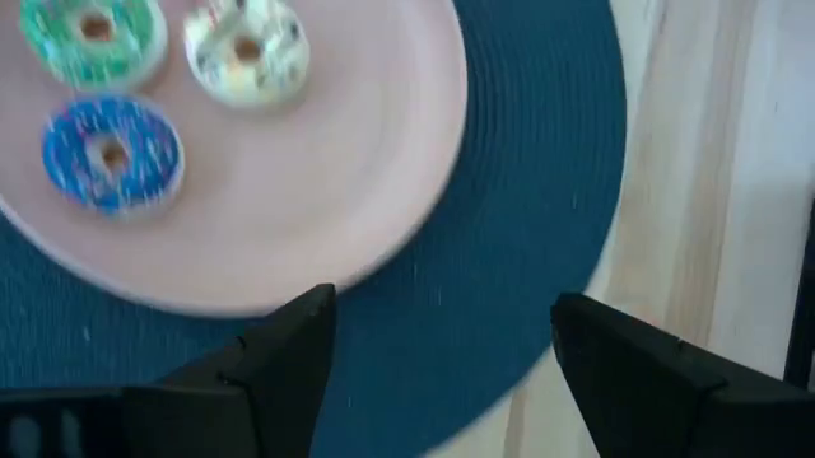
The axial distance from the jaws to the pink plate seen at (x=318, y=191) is 8.8 centimeters.
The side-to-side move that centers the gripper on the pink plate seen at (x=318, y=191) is 5.3 centimeters to the left.
